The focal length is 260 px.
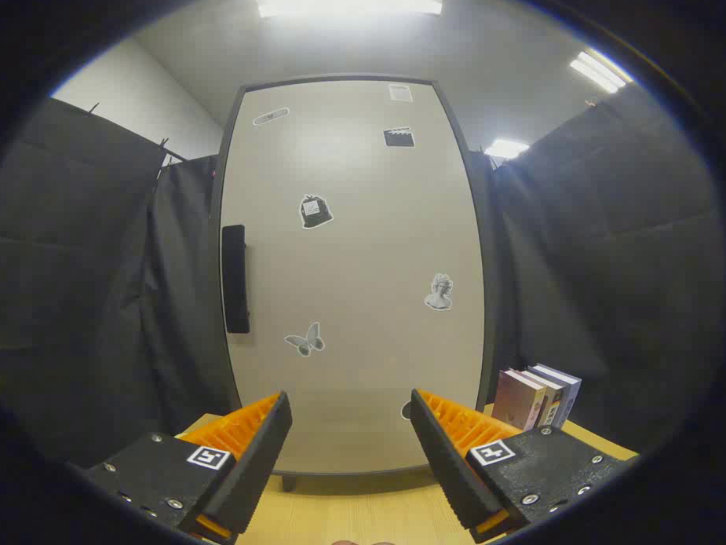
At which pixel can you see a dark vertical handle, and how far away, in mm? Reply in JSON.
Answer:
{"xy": [235, 279], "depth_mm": 269}

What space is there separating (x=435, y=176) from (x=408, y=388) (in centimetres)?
32.9

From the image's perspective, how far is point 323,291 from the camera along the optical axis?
307mm

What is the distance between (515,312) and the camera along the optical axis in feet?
3.36

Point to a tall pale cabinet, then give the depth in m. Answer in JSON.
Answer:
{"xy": [354, 275], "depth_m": 0.309}

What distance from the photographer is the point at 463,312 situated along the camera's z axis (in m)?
0.32

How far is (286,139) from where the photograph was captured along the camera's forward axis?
31.3cm

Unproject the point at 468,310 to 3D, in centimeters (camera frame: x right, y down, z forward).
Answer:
(13.9, 5.6, 31.5)

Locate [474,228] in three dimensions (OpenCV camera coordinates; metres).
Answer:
(0.149, -0.069, 0.319)

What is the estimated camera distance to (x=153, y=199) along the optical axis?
1035 millimetres

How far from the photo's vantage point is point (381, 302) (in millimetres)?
310

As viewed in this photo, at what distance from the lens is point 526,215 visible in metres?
0.96

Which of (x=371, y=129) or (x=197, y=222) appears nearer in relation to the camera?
(x=371, y=129)

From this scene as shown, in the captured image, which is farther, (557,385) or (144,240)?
(144,240)

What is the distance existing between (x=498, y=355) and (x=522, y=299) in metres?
0.33

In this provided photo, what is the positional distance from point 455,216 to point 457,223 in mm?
11

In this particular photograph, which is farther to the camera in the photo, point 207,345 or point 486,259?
point 207,345

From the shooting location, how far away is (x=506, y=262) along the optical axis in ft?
3.56

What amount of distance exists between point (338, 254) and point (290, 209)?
0.300 feet

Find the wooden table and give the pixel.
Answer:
[354, 514]
